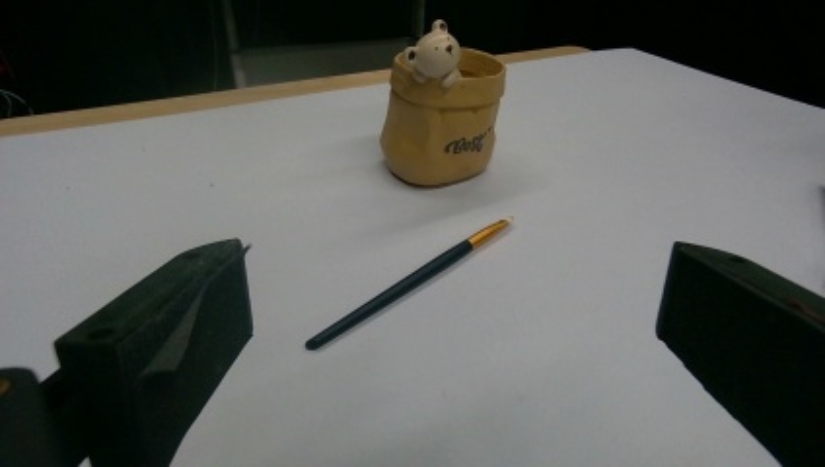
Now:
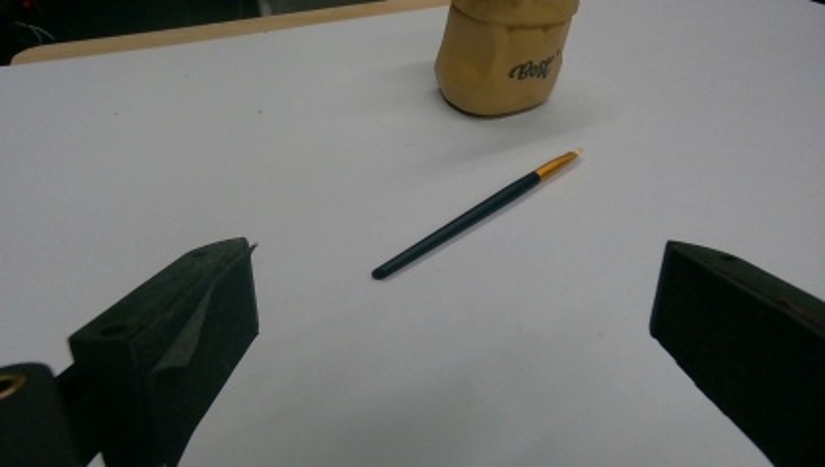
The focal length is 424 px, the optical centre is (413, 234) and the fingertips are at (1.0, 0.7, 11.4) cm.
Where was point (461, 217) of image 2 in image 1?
[398, 285]
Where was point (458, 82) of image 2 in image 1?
[400, 156]
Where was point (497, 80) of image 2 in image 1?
[434, 155]
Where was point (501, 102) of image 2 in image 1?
[439, 173]
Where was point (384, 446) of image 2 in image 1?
out of view
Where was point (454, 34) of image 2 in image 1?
[394, 114]
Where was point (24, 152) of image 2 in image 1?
out of view
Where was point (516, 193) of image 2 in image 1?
[452, 260]
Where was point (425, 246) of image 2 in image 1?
[360, 314]
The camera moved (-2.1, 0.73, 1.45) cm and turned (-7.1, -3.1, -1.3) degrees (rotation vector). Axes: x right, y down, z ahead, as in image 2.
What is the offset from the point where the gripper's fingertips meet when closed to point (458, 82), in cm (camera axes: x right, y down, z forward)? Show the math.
In image 1: (400, 156)
Lens distortion: small
Without the rotation = (400, 156) rotated by (7.1, 3.1, 1.3) degrees = (425, 100)
Shift in x = 425 − 458 = -33 px
Pixels from centre = 425 − 413 = 12 px
Depth = (focal length × move right − pixels from centre × move ahead) ÷ shift = (424 × (-2.1) − 12 × 1.45) ÷ (-33) = (-890.4 − 17.4) ÷ (-33) = -907.8 ÷ (-33) = 27.5 cm
Right of the camera = (x − centre x) × depth ÷ focal length = (458 − 413) × 27.5 ÷ 424 = 2.9 cm
Down from the camera = (y − centre y) × depth ÷ focal length = (82 − 234) × 27.5 ÷ 424 = -9.9 cm
From the fingertips = (right, down, depth) − fingertips = (2.9, -9.9, 27.5) − (1.0, 0.7, 11.4) = (1.9, -10.6, 16.1) cm
Between the fingers? no
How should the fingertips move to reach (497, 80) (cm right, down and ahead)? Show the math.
In image 1: (434, 155)
Lens distortion: small
Without the rotation = (434, 155) rotated by (7.1, 3.1, 1.3) degrees = (461, 99)
Shift in x = 461 − 497 = -36 px
Pixels from centre = 461 − 413 = 48 px
Depth = (focal length × move right − pixels from centre × move ahead) ÷ shift = (424 × (-2.1) − 48 × 1.45) ÷ (-36) = (-890.4 − 69.6) ÷ (-36) = -960 ÷ (-36) = 26.7 cm
Right of the camera = (x − centre x) × depth ÷ focal length = (497 − 413) × 26.7 ÷ 424 = 5.3 cm
Down from the camera = (y − centre y) × depth ÷ focal length = (80 − 234) × 26.7 ÷ 424 = -9.7 cm
From the fingertips = (right, down, depth) − fingertips = (5.3, -9.7, 26.7) − (1.0, 0.7, 11.4) = (4.3, -10.4, 15.3) cm
Between the fingers? no
